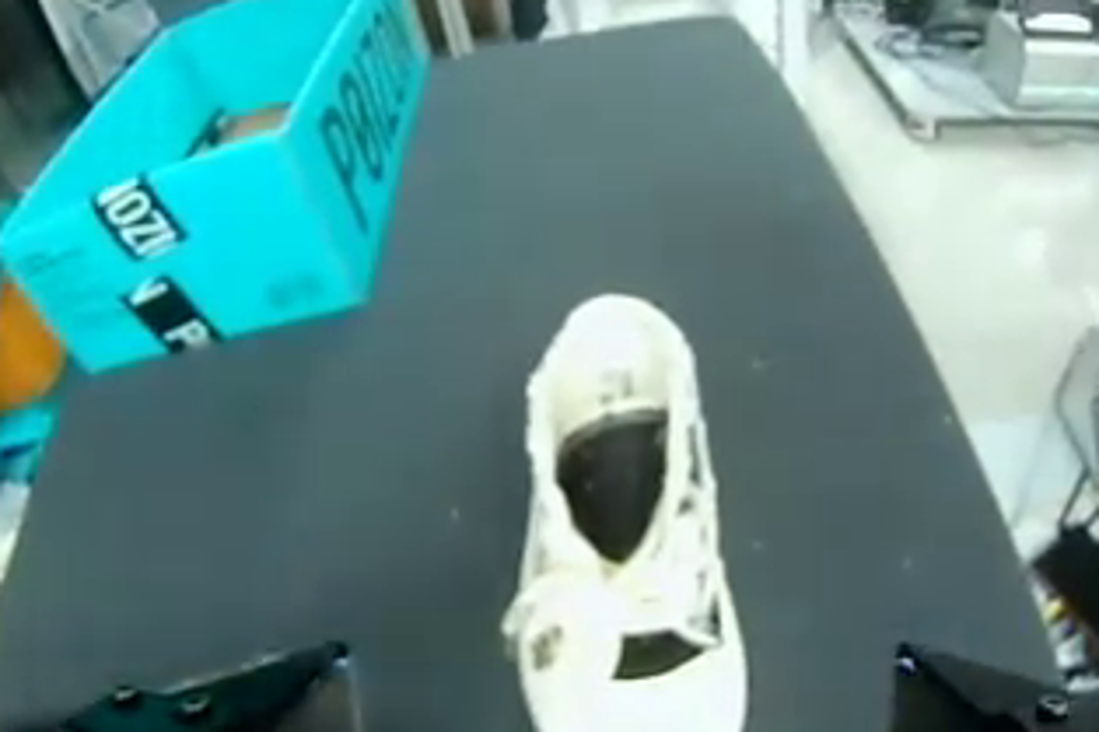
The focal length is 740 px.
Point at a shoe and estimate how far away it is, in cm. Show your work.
Location: (617, 625)
Edge pixels: (523, 571), (719, 538)
Apparent span = sqrt((719 - 523)**2 + (571 - 538)**2) = 199 px
Real span ~ 8.3 cm
Distance = focal length * real span / apparent span = 740 * 8.3 / 199 = 30.9 cm
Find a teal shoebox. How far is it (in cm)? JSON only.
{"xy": [215, 204], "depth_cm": 42.3}
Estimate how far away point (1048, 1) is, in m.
1.564
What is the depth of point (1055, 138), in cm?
180.1
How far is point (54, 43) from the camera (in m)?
2.714
